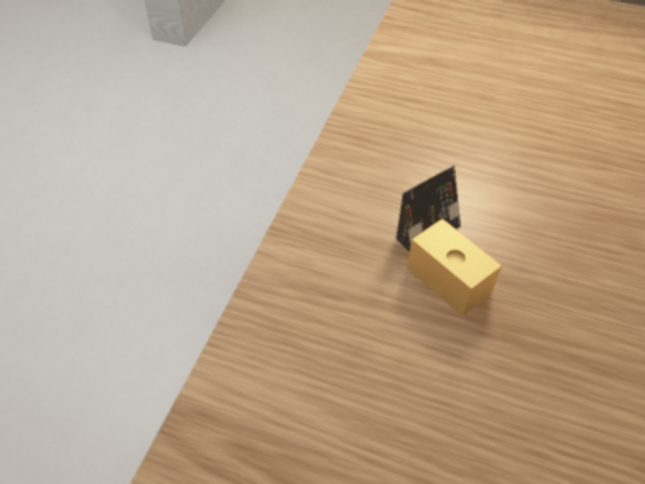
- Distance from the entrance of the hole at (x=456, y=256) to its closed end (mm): 5 millimetres
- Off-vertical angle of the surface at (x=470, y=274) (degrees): 90 degrees
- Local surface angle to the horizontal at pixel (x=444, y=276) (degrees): 89 degrees
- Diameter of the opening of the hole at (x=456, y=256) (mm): 20 millimetres
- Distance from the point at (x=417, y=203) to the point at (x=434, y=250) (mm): 62 millimetres
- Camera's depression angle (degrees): 50 degrees
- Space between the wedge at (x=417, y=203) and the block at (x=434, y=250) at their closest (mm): 7 millimetres
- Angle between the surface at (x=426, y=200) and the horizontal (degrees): 69 degrees
